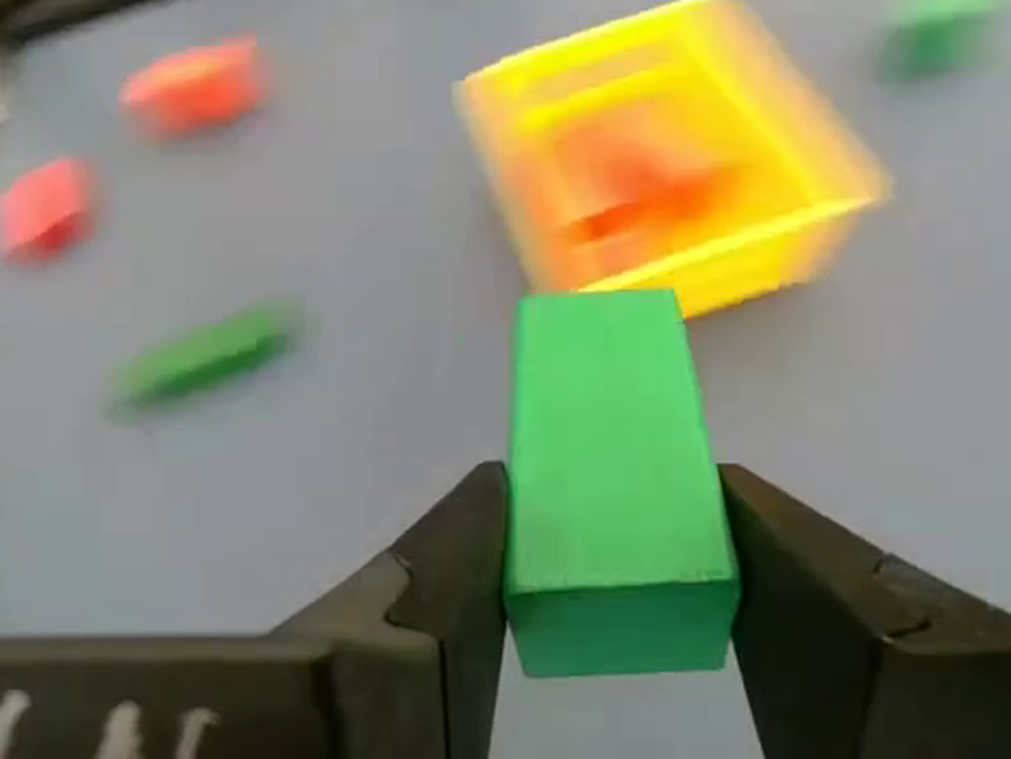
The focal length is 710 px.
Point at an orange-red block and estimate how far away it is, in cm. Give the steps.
Location: (194, 92)
Opposite edges: (182, 51), (204, 126)
Apparent size = sqrt((204 - 182)**2 + (126 - 51)**2) = 78 px
Physical size ~ 4.7 cm
Depth = focal length * physical size / apparent size = 710 * 4.7 / 78 = 42.8 cm
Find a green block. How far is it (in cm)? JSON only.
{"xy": [618, 544], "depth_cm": 9.1}
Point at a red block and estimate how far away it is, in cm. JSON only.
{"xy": [44, 205], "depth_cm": 40.0}
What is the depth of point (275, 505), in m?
0.29
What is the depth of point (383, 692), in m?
0.05
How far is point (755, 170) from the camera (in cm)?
31.0
